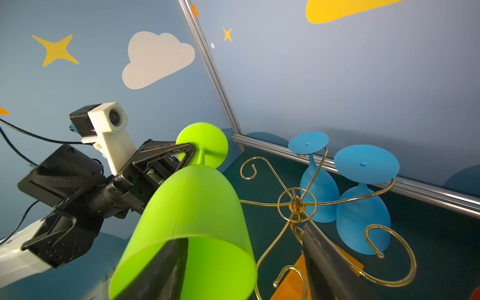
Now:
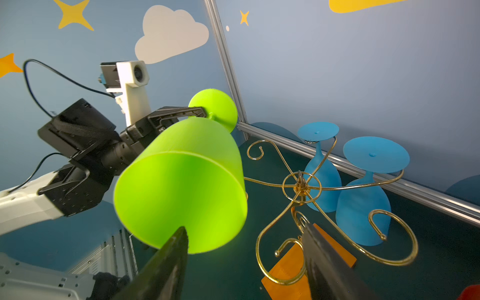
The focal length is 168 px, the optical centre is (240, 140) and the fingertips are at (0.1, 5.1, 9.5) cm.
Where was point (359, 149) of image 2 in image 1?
[350, 159]
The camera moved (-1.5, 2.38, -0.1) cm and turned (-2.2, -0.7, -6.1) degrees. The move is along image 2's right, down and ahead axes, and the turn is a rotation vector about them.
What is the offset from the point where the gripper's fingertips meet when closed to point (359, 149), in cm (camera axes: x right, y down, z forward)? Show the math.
In image 1: (350, 159)
Lens distortion: small
With the camera's turn undone = (350, 159) rotated by (2.2, 0.7, 6.1) degrees = (350, 164)
Parallax in y = 164 - 149 = 15 px
Pixels from centre = 164 - 140 = 24 px
Depth = (focal length * move down - pixels from centre * move ahead) / parallax = (168 * 2.38 - 24 * (-0.1)) / 15 = (399.84 - (-2.4)) / 15 = 402.24 / 15 = 26.8 cm
Right of the camera = (x - centre x) * depth / focal length = (359 - 240) * 26.8 / 168 = 19.0 cm
Down from the camera = (y - centre y) * depth / focal length = (149 - 140) * 26.8 / 168 = 1.4 cm
Offset = (right, down, depth) - fingertips = (19.0, 1.4, 26.8) - (0.1, 5.1, 9.5) = (18.9, -3.7, 17.3) cm
Between the fingers? no
